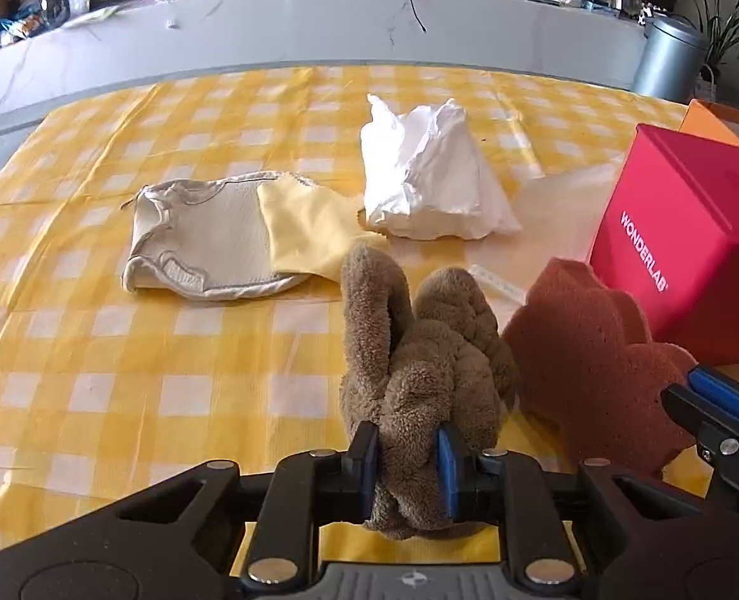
The surface at (x=599, y=335) is how far from the brown plush toy seen at (x=411, y=367)? (Unit: cm)
11.2

What's the z-distance of the checked tablecloth seen at (x=95, y=342) from the camera? (Unit: cm)
27.2

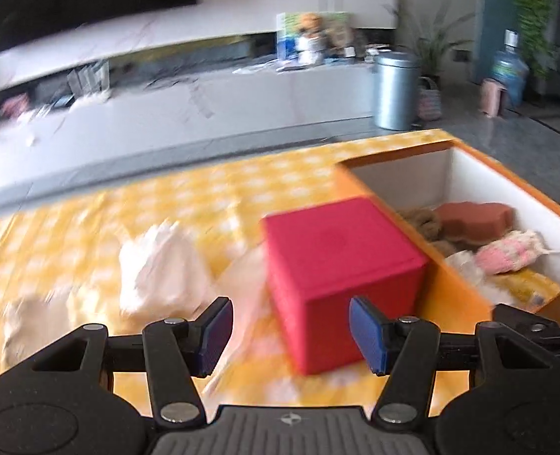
The pink-white soft toy seen at (x=513, y=251) is how far from the rust sponge seen at (x=475, y=217)? (Unit: cm)
7.2

What's the z-distance of the rust sponge seen at (x=475, y=217) from the camera? (Unit: cm)
41.8

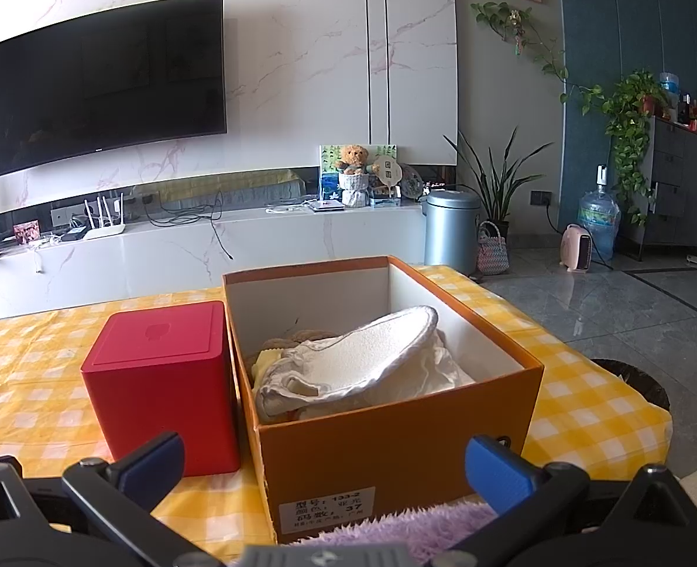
The long white console seen at (x=158, y=266) is how far from the white marble wall seen at (x=311, y=55)? (Unit: cm)
121.5

What's the z-distance of the white marble wall seen at (x=311, y=55) from the camera? (Unit: cm)
191.4

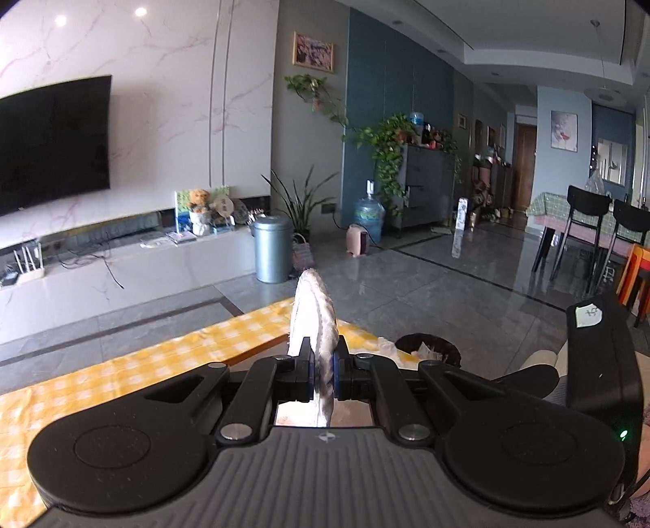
The surface at (x=371, y=29) is how far from the surface at (x=371, y=191)? (Unit: cm)
171.9

What's the z-distance of the surface at (x=286, y=207) from the camera? (Unit: cm)
233.8

